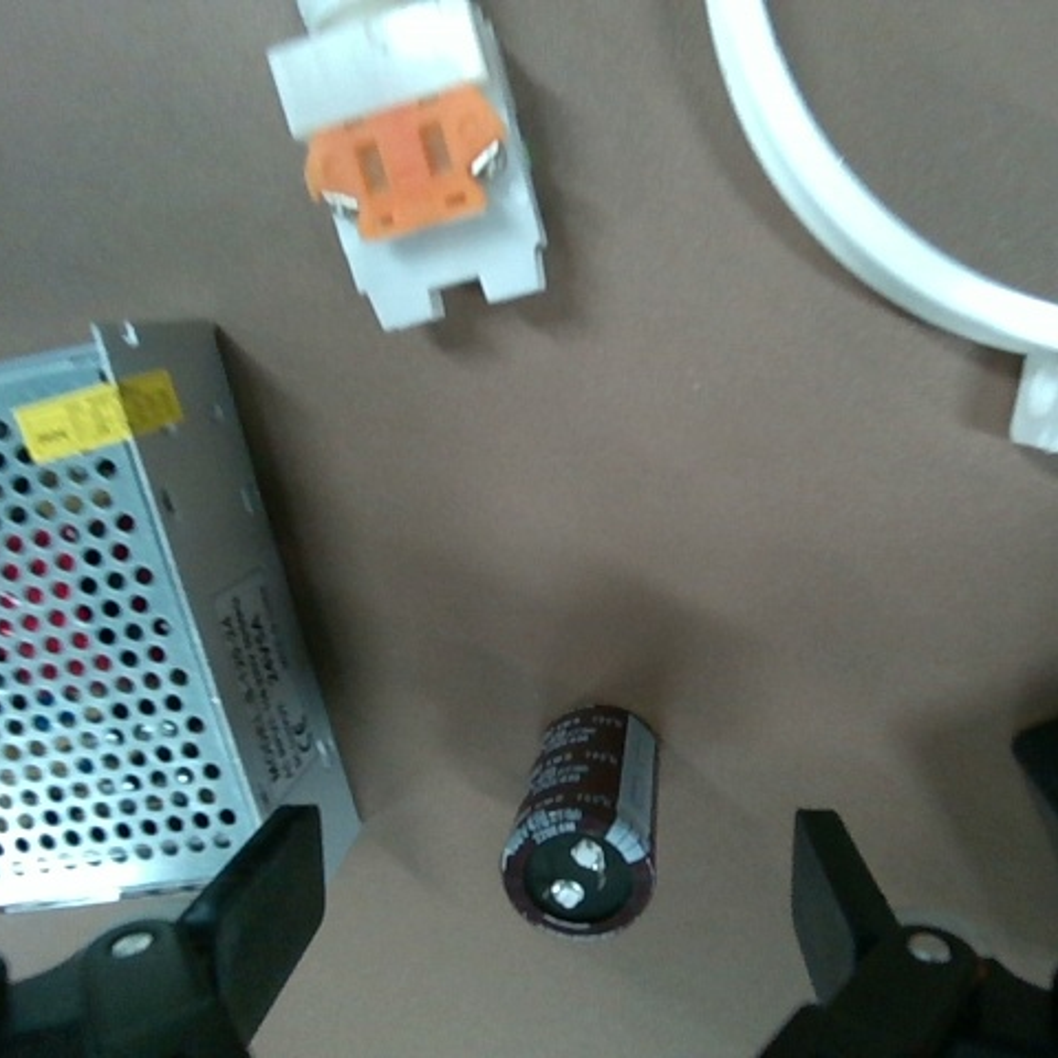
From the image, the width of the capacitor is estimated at 2.8 cm.
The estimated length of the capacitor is 4.9 cm.
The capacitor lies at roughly 16.0 cm from the camera.
